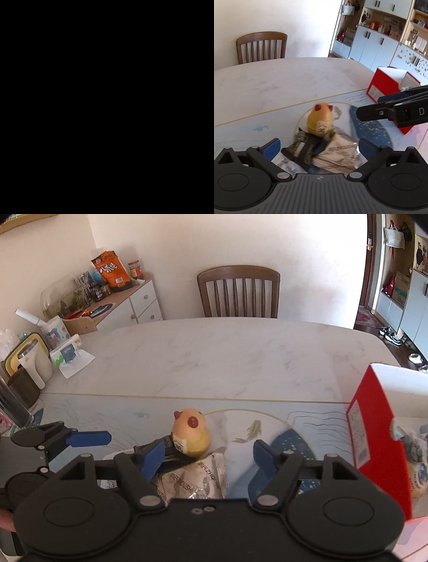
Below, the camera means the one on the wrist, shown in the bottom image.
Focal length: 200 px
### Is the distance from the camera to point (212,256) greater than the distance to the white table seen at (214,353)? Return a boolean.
True

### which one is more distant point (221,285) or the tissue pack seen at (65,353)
Point (221,285).

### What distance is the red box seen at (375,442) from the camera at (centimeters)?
18.1 cm.

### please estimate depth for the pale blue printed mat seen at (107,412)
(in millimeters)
360 mm.

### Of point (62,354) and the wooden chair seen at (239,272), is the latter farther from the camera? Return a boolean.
True

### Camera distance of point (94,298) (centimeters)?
87.0 cm.

